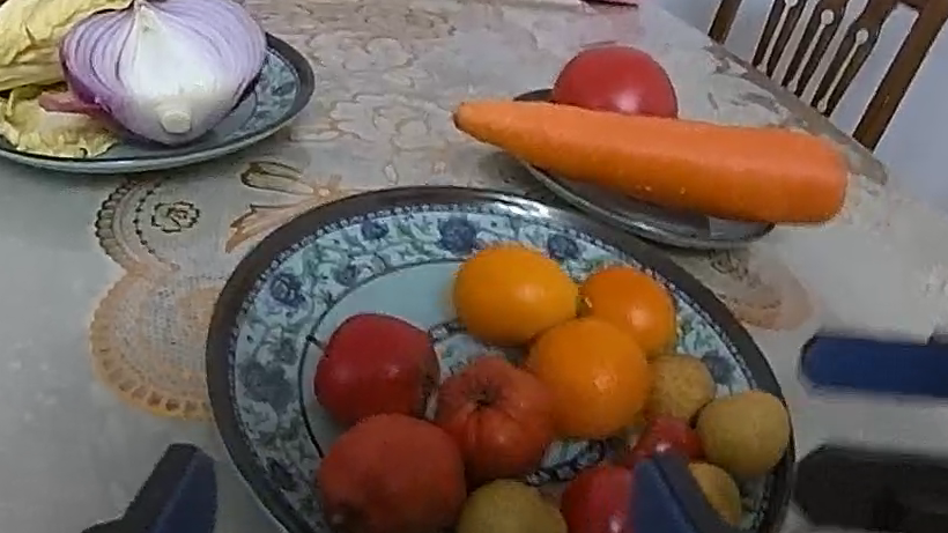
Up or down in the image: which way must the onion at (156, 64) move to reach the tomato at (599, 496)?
down
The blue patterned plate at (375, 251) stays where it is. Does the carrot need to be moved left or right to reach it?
left
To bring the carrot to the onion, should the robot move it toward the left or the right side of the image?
left
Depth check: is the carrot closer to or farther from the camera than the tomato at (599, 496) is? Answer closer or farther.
farther
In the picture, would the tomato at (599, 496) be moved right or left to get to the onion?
left
